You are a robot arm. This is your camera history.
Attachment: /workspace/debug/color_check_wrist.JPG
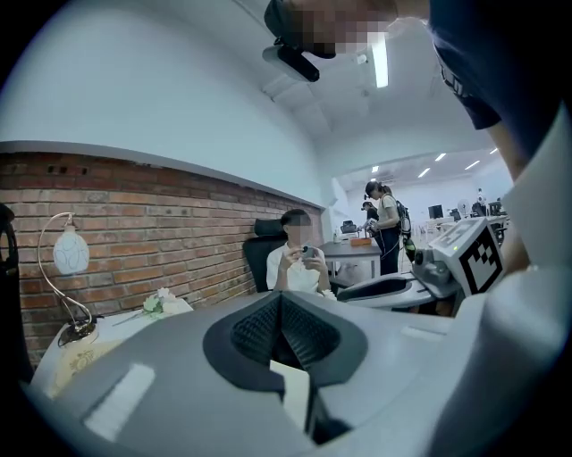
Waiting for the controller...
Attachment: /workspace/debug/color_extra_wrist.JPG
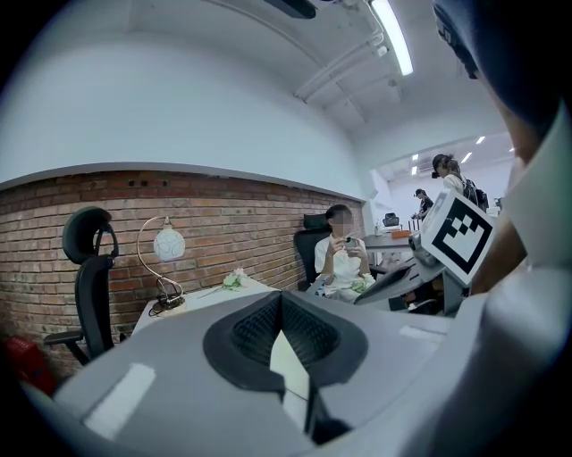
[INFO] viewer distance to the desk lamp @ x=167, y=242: 44 centimetres
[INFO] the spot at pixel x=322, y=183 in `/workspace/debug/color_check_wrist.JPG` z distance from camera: 271 centimetres
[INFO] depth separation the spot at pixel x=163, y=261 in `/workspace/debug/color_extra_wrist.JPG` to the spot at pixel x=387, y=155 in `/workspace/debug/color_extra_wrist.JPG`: 152 centimetres
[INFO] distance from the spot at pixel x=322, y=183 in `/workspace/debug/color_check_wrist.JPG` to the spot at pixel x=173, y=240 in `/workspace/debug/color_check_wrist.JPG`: 274 centimetres
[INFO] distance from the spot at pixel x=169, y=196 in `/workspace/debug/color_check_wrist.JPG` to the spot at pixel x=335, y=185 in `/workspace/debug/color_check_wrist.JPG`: 293 centimetres
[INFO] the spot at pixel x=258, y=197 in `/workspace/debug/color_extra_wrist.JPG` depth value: 101 centimetres
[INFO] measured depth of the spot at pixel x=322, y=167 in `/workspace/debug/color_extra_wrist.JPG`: 148 centimetres
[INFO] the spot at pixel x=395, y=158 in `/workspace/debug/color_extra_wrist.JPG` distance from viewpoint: 199 centimetres
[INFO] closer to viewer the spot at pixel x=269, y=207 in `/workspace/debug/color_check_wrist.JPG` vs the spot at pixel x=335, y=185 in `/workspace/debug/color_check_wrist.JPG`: the spot at pixel x=269, y=207 in `/workspace/debug/color_check_wrist.JPG`
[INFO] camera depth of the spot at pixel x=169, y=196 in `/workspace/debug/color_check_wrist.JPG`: 58 centimetres
